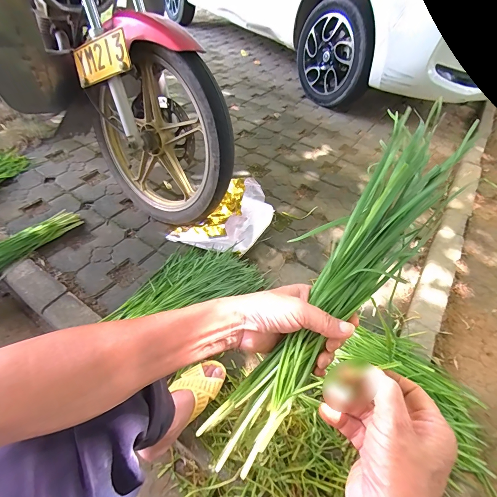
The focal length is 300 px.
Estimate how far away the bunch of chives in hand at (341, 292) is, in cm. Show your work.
Opposite edges: (476, 121), (215, 465)
Physical size ≈ 44.1 cm
Size in pixels = √((476 − 215)² + (465 − 121)²) = 432 px
Depth = focal length × physical size / size in pixels = 300 × 44.1 / 432 = 30.6 cm
